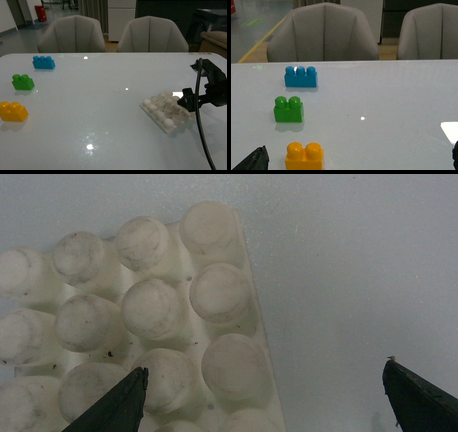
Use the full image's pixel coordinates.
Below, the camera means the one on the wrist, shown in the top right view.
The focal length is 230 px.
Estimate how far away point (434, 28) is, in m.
1.019
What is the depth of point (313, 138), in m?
0.494
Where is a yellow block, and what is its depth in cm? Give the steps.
Pixel: (304, 159)
Opposite edges: (285, 159), (323, 159)
Size in pixels = 323 - 285 = 38 px
Physical size ~ 6.4 cm
Distance from the camera = focal length * physical size / size in pixels = 230 * 6.4 / 38 = 38.7 cm
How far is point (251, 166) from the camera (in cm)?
8.4
